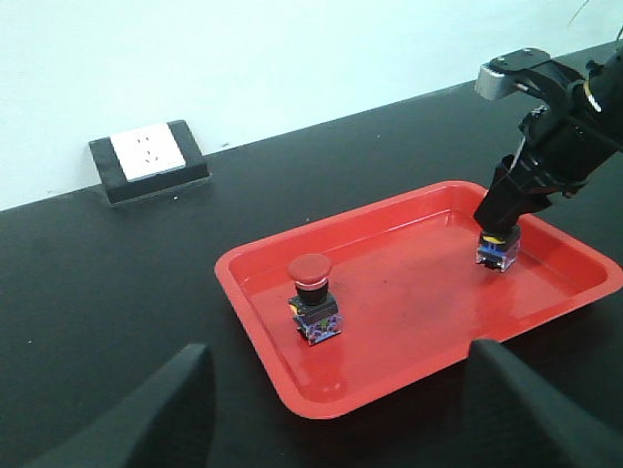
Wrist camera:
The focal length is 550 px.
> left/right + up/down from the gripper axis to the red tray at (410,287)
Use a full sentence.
Move the gripper 7.3 centimetres to the right and 17.4 centimetres down.
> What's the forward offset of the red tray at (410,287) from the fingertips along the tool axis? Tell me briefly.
39.4 centimetres ahead.
